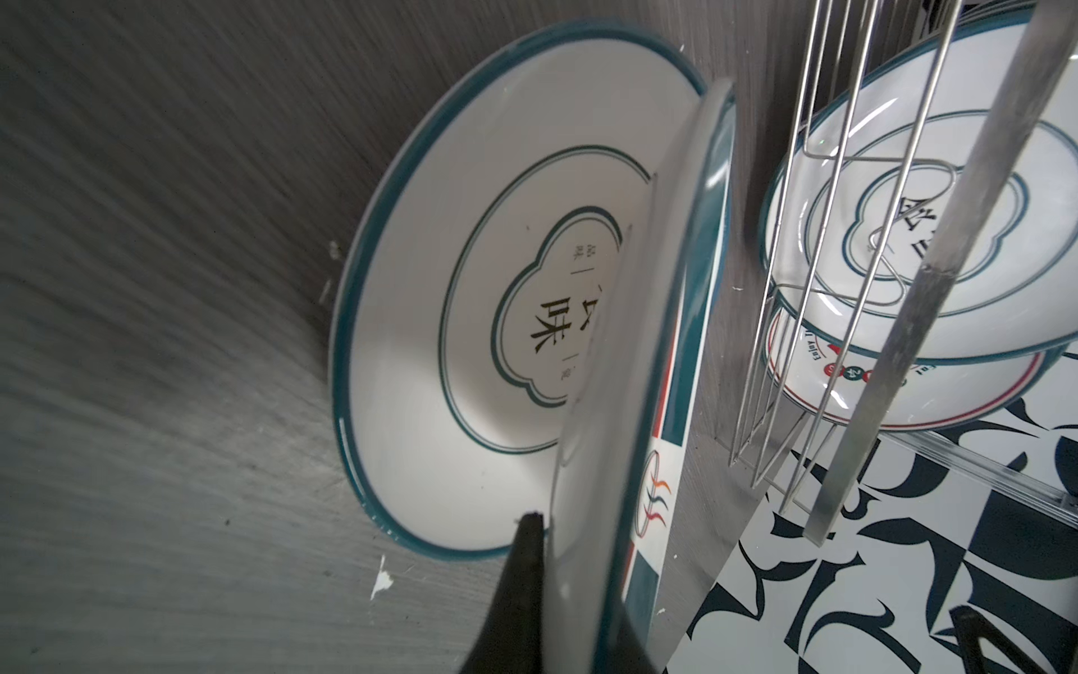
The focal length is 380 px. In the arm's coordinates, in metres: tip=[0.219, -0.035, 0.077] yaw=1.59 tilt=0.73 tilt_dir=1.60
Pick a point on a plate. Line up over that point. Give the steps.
Plate: at (499, 218)
Where the gripper would land: (438, 417)
Offset right in the image ≈ 0.031 m
Offset up in the image ≈ 0.060 m
Image right, in the arm's axes = (cos(yaw), sin(yaw)) = (cos(1.59), sin(1.59)) = (-0.019, 1.000)
Image up, in the arm's axes = (-sin(yaw), cos(yaw)) = (-1.000, -0.019)
Move = offset right · image right + offset up · image up = 0.031 · (-0.019, 1.000) + 0.060 · (-1.000, -0.019) = (-0.061, 0.030) m
New position = tip + move = (0.219, -0.035) + (-0.061, 0.030) = (0.158, -0.005) m
Distance to move = √((-0.061)² + 0.030²) = 0.068 m
Lined up before the move (within 0.02 m)? 0.068 ≥ 0.02, so no
